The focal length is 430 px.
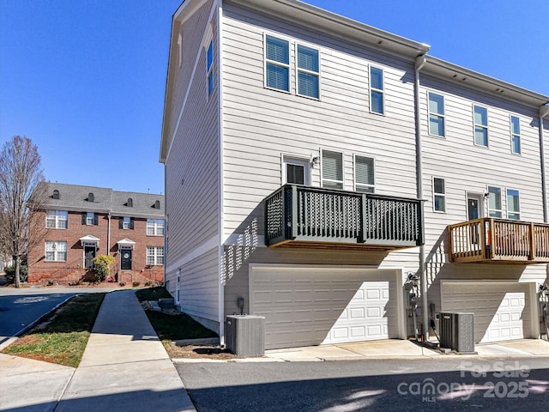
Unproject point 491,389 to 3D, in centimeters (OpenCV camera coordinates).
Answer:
(328, 276, 645)

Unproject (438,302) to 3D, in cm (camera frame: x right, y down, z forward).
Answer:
(481, 282, 1252)

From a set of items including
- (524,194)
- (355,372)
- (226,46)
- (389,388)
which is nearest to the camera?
(389,388)

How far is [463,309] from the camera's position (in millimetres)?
13086

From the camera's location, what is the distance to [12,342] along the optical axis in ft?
30.0

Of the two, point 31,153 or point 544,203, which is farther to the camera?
point 31,153

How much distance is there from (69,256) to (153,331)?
27474mm

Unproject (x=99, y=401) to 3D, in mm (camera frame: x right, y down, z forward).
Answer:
(-2278, 2535, 5555)

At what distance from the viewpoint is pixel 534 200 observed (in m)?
15.3

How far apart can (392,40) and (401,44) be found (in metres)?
0.34

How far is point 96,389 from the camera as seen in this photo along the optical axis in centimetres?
605

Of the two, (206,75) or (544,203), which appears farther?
(544,203)

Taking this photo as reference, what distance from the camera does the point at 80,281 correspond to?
3344 cm

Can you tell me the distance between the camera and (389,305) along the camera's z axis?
11773 millimetres

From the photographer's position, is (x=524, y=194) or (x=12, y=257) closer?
(x=524, y=194)

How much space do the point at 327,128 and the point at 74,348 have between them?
7.87m

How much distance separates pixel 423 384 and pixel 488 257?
247 inches

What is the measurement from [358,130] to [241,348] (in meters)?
6.72

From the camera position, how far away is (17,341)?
924 cm

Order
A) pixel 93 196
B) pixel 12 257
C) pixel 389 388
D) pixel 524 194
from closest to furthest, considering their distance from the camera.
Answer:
1. pixel 389 388
2. pixel 524 194
3. pixel 12 257
4. pixel 93 196

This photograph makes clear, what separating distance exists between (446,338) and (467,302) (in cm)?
282

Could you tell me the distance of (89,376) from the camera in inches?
265

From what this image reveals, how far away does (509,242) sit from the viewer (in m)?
12.1
